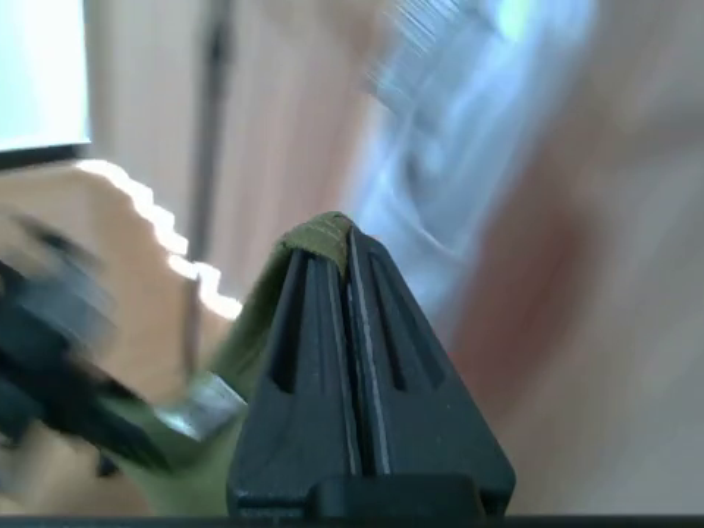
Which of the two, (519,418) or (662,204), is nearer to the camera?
(662,204)

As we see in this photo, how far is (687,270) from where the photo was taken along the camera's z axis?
51.0cm

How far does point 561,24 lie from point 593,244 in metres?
0.23

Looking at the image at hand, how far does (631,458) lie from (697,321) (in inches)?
7.96

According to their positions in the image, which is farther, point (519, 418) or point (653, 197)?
point (519, 418)

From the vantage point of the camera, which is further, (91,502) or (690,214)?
(91,502)

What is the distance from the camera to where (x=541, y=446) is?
688 mm

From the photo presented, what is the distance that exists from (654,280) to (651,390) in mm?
135

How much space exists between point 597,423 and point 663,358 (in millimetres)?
125

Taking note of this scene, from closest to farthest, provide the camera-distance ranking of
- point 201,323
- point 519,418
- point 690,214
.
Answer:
point 690,214
point 519,418
point 201,323

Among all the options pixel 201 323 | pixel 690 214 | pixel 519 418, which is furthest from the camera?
pixel 201 323

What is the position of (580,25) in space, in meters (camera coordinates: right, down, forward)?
(0.220, -0.232, 0.484)

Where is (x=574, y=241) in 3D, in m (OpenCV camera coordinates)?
(0.251, -0.026, 0.569)

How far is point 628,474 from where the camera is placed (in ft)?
2.05

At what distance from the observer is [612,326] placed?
0.57 m

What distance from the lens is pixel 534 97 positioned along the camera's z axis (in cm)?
52.9

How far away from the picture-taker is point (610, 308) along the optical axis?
56.8cm

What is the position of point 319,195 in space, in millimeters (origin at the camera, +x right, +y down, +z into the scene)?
(-60, -120, 844)

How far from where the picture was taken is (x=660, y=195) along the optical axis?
1.638 feet

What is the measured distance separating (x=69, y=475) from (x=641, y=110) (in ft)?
3.44

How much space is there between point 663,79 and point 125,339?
1.07 meters

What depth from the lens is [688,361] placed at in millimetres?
539

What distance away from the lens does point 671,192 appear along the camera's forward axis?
1.619ft
